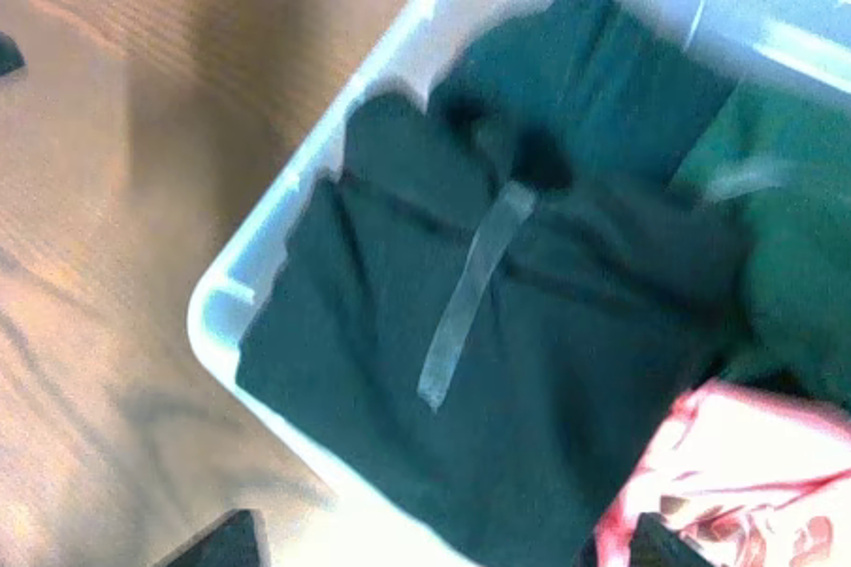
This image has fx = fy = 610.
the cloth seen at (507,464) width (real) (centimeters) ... 16
